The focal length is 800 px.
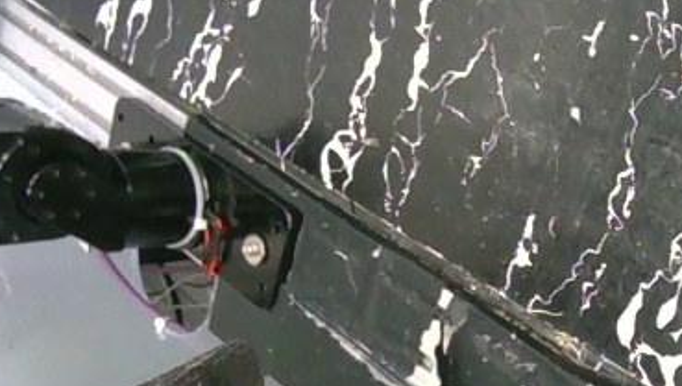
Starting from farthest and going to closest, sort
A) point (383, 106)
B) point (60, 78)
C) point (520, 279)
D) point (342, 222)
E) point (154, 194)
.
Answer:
point (60, 78)
point (154, 194)
point (342, 222)
point (383, 106)
point (520, 279)

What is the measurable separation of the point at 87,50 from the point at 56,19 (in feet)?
0.163

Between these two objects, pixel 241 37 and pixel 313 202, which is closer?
pixel 313 202

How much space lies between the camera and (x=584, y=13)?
0.355 metres

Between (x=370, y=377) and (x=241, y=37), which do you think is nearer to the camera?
(x=370, y=377)

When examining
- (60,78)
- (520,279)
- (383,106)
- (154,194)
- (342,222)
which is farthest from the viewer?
(60,78)

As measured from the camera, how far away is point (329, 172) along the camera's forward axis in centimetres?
47.7

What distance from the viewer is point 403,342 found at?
0.443 meters

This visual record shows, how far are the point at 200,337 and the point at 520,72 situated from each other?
0.310m

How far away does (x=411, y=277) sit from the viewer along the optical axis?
43.8 cm

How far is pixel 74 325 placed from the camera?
0.701m

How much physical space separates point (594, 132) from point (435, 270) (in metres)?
0.121

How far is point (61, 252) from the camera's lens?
2.325ft

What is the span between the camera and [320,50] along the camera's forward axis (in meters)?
0.480

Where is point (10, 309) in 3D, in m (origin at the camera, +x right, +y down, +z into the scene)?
(-0.287, 0.106, 0.782)

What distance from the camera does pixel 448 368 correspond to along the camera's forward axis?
1.383 ft

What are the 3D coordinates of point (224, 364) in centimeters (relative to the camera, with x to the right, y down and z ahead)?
(-1.8, 2.8, 13.6)

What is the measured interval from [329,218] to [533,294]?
148mm

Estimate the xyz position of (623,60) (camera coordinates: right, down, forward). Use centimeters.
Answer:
(12.3, -5.9, 34.1)

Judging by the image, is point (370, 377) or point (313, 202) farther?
point (313, 202)

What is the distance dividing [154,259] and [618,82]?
1.213 feet

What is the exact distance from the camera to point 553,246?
36.9 cm

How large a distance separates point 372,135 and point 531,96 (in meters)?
0.105
